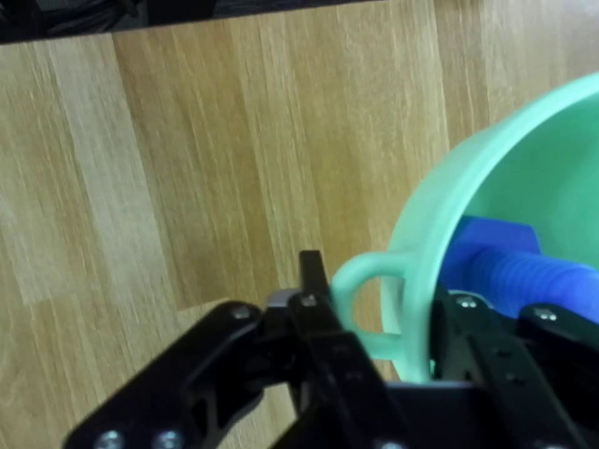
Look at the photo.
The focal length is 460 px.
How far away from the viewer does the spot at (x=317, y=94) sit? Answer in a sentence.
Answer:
The camera is 23.8 centimetres from the spot at (x=317, y=94).
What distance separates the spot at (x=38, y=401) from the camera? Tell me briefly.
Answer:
Roughly 22.3 centimetres from the viewpoint.
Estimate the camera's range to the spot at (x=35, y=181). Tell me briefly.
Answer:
Roughly 20.9 centimetres from the viewpoint.
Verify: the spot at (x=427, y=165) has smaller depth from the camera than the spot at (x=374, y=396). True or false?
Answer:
false
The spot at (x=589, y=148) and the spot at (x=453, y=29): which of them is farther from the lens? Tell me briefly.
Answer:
Farther: the spot at (x=453, y=29)
